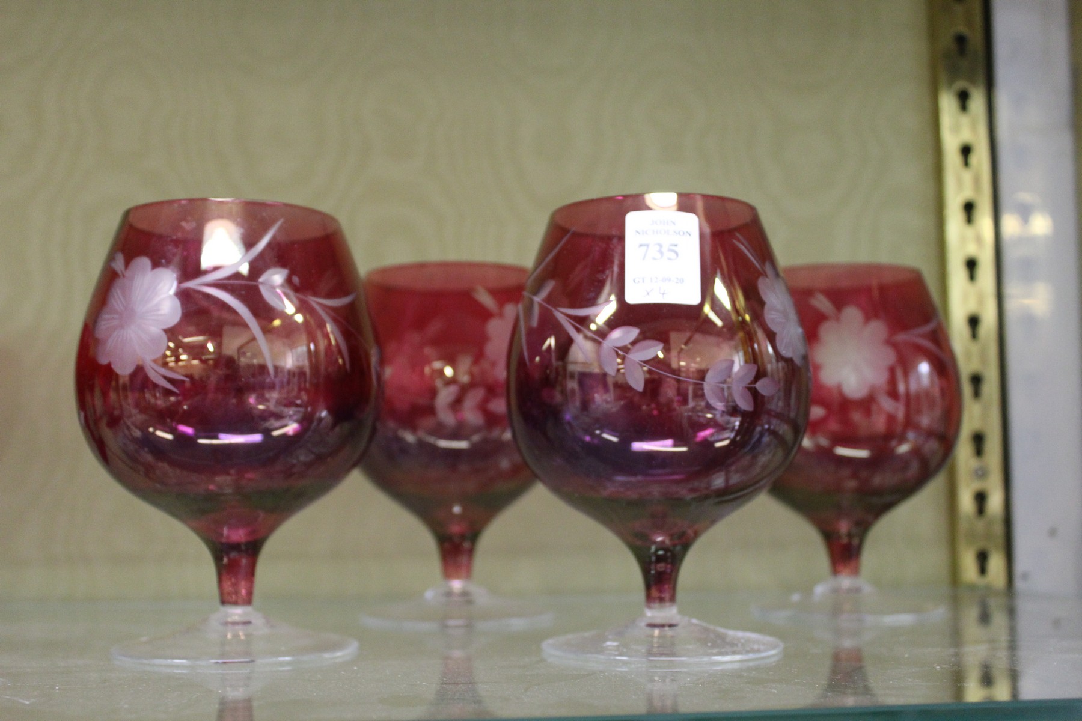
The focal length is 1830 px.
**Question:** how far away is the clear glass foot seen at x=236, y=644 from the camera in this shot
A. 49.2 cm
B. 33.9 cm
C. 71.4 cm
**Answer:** A

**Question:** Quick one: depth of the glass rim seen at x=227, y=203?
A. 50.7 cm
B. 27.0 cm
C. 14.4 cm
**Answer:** A

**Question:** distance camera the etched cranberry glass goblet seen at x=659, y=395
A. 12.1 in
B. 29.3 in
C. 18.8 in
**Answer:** C

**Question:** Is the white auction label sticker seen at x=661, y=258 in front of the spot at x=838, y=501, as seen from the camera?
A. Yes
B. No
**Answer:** A

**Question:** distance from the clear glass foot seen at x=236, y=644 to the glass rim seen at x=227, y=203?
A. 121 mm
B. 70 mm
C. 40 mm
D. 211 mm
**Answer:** A

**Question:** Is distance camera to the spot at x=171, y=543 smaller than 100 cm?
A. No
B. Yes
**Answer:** B

